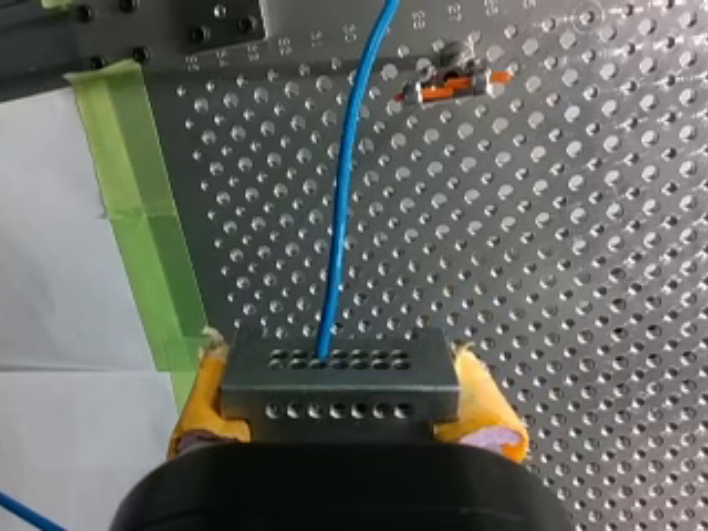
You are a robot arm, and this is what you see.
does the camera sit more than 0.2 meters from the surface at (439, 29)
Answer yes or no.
yes
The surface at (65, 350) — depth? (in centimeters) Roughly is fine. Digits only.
50
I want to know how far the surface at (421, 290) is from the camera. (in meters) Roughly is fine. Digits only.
0.44
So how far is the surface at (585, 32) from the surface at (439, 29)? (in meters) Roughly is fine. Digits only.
0.08
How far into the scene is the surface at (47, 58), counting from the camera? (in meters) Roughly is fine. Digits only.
0.43
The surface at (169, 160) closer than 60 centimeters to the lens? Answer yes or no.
yes
